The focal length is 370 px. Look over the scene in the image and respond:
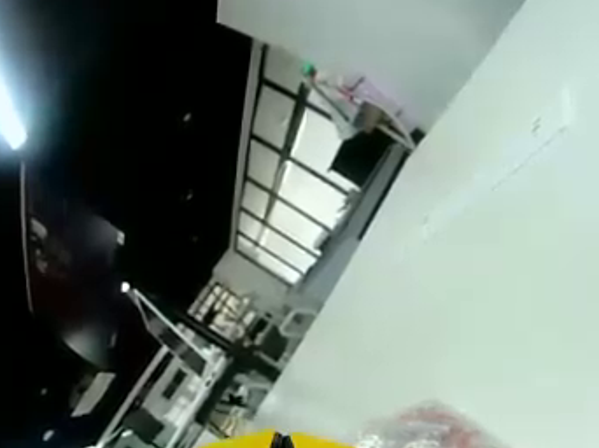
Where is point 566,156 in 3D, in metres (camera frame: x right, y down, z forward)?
(0.163, -0.045, 0.181)

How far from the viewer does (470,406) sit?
0.455ft

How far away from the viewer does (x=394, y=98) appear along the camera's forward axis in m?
2.60

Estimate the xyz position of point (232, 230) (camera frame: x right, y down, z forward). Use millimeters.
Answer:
(-977, 85, 5332)

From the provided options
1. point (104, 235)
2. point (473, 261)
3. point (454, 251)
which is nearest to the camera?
point (473, 261)

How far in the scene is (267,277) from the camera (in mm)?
5495

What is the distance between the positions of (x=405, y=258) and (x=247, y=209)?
5010 mm

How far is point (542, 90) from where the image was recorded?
0.27 m

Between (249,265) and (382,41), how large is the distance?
3991 mm

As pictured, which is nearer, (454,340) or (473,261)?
(454,340)

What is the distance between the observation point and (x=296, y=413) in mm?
419

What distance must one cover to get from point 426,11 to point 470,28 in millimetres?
302

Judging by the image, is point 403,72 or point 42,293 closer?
point 42,293

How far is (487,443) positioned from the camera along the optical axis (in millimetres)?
111

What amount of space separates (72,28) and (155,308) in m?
2.05

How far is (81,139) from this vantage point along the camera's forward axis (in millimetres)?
2360

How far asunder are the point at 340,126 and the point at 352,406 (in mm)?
2580

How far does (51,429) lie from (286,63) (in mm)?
5320

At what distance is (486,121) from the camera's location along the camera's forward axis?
1.402 ft

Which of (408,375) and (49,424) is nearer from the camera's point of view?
(408,375)

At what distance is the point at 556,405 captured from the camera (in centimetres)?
9.2

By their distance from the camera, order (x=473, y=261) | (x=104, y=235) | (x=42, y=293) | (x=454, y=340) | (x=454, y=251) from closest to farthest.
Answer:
(x=454, y=340)
(x=473, y=261)
(x=454, y=251)
(x=104, y=235)
(x=42, y=293)

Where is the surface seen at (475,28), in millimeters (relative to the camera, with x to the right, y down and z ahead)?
(1139, -1273, 1950)
